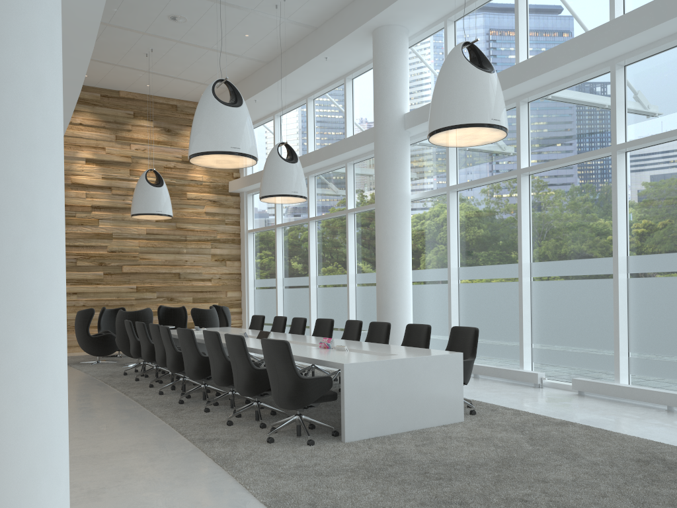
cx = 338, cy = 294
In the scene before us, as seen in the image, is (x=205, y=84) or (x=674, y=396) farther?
(x=205, y=84)

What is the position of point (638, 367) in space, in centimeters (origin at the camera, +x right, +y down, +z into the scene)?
(375, 91, 734)

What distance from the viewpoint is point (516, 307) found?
9.08m

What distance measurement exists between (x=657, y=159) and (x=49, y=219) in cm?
686

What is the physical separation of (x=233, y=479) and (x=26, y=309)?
2231 millimetres

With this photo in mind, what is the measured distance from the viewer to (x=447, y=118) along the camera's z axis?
6.17 m

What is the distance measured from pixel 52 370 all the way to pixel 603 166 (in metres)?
7.20

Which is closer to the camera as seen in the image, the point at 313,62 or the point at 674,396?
the point at 674,396

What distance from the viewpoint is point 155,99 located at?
51.2 feet

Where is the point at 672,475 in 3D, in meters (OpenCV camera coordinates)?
(2.45, 1.33, 4.30)

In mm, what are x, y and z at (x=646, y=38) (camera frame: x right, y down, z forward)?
(3569, -2974, 6798)

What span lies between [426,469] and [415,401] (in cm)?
132

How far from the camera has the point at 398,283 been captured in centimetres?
1047

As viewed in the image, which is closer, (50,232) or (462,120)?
(50,232)

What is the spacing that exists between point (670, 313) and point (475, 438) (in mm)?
3255

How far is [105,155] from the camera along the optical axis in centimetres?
1495

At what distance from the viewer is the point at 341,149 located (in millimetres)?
12276

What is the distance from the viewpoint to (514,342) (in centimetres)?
912

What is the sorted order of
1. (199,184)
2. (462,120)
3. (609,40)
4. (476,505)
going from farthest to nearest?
1. (199,184)
2. (609,40)
3. (462,120)
4. (476,505)

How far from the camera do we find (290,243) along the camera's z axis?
15.1 metres

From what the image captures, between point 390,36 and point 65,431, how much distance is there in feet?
31.0

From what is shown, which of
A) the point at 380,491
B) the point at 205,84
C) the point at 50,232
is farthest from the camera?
the point at 205,84

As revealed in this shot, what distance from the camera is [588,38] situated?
727 centimetres
